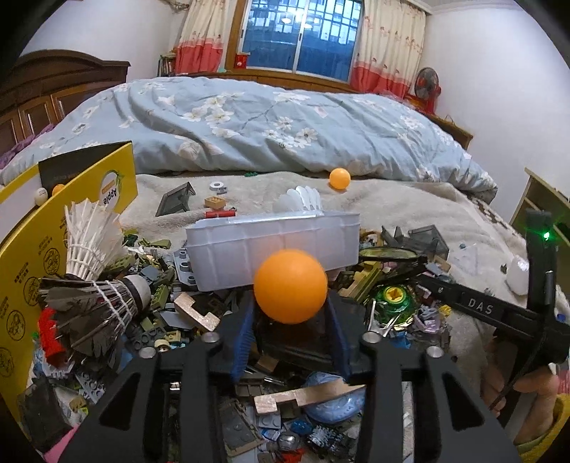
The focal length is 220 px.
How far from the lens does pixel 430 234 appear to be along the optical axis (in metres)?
0.284

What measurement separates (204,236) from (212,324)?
0.053 m

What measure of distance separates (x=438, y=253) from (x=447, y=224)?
0.148 metres

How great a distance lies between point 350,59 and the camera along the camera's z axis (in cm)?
191.6

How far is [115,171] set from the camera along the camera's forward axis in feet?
0.717

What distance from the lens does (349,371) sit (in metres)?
0.061

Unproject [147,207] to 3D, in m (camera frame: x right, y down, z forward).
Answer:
(-0.213, -0.048, 0.276)

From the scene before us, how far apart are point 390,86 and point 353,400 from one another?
2992 mm

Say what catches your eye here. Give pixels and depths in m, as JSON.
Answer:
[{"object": "translucent box", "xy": [270, 245], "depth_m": 0.123}, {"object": "yellow carton", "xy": [118, 185], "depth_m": 0.232}, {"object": "orange ball", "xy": [290, 290], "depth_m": 0.094}]

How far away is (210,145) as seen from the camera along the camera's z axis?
0.359 meters

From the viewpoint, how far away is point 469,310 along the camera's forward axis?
0.112 m

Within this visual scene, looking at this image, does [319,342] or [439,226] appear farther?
[439,226]

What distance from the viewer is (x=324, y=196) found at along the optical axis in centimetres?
35.0

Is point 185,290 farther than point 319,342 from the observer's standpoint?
Yes

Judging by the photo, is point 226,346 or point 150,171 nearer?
point 226,346

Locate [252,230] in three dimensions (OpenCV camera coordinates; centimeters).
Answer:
(-2.0, -0.5, 12.0)

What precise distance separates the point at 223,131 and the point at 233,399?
16.91 inches

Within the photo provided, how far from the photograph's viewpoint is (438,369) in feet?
0.164
